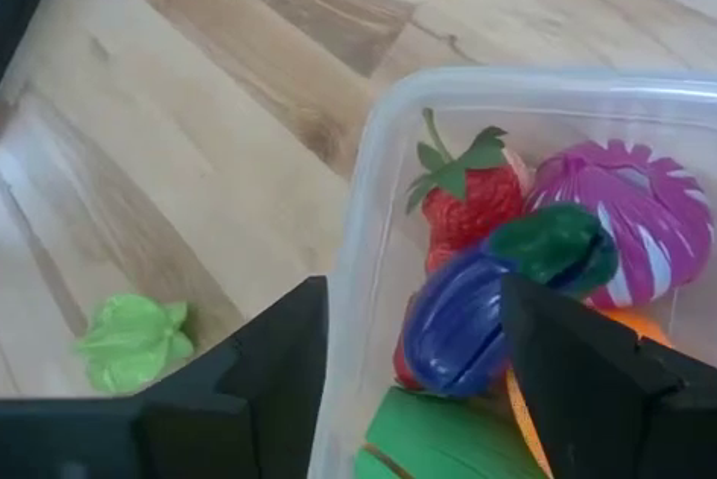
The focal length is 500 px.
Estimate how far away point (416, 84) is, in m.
0.16
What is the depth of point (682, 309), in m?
0.17
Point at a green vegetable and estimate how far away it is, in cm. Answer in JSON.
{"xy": [132, 342], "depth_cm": 23.9}
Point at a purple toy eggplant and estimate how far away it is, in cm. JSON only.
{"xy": [552, 245], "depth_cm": 12.9}
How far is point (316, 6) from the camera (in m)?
0.25
